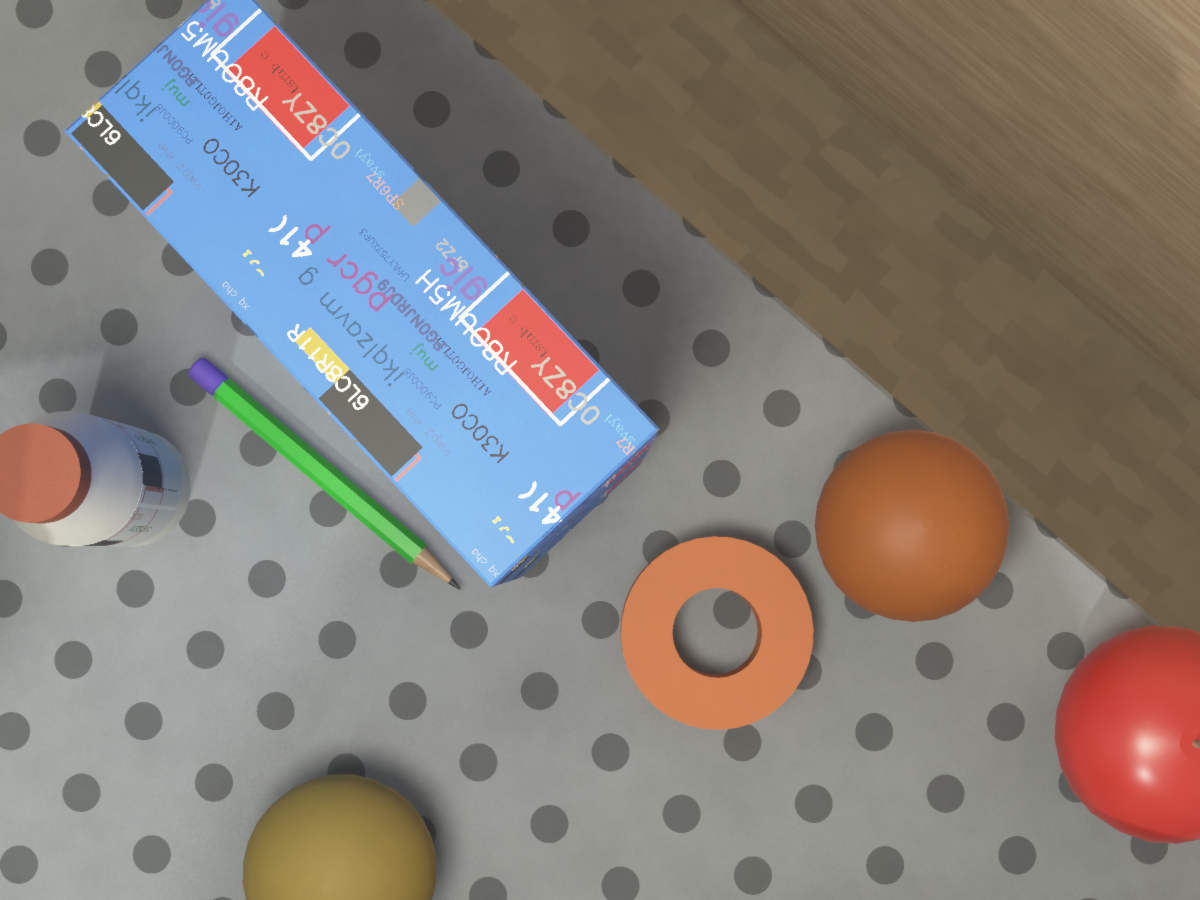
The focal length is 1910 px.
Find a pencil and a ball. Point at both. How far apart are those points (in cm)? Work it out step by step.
Pencil: pixel (317, 468), depth ≈ 69.5 cm
Ball: pixel (912, 525), depth ≈ 63.6 cm
Difference across the image ≈ 20.8 cm
Depth difference = 69.5 - 63.6 = 5.9 cm
Straight-line distance = √(difference across the image² + depth difference²) = √(20.8² + 5.9²) = 21.6 cm
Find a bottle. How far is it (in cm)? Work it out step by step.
Position in the image: (91, 481)
Edges: (93, 545), (96, 416)
Size in pixels = √((96 - 93)² + (545 - 416)²) = 129 px
Real size ≈ 4.1 cm
Distance from the camera = focal length × real size / size in pixels = 1910 × 4.1 / 129 = 60.7 cm
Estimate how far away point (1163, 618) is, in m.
1.362
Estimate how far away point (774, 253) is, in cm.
137.5
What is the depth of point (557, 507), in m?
0.499
